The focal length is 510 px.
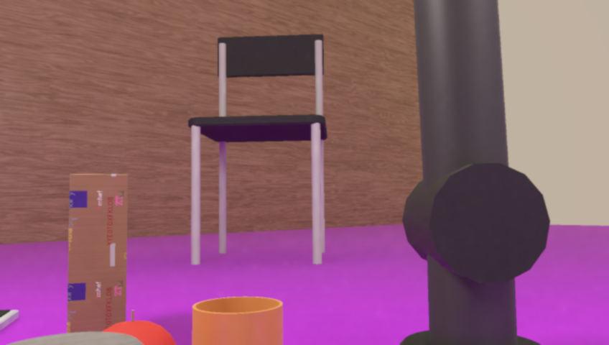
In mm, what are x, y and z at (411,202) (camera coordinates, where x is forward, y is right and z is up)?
(548, 115, -32)

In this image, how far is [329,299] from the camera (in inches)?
37.99

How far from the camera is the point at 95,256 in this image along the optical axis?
21.99 inches

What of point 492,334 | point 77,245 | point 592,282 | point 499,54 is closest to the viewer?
point 492,334

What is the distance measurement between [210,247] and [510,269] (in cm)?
191.2

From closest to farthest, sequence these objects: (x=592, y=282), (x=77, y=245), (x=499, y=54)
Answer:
(x=499, y=54)
(x=77, y=245)
(x=592, y=282)

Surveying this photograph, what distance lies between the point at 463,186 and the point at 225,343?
0.26 meters

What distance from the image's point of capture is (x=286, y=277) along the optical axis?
126.6cm

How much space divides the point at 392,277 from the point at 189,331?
0.65 m

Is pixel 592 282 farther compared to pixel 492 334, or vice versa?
pixel 592 282

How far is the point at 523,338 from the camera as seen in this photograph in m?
0.53

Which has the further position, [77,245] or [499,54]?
[77,245]

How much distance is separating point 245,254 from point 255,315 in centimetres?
144.1

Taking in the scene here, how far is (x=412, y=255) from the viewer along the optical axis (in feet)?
5.89

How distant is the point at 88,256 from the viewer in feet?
1.82

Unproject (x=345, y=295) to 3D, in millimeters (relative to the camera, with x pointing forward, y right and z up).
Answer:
(1002, 79, -240)

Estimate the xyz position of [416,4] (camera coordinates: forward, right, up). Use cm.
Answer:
(52.9, 11.6, 17.3)

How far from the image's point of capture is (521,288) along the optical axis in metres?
1.06

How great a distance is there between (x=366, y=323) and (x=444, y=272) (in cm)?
30.1

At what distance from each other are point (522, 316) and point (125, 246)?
23.64 inches

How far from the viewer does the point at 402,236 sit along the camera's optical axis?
113.55 inches

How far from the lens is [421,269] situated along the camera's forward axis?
1391mm

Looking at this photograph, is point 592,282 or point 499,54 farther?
point 592,282
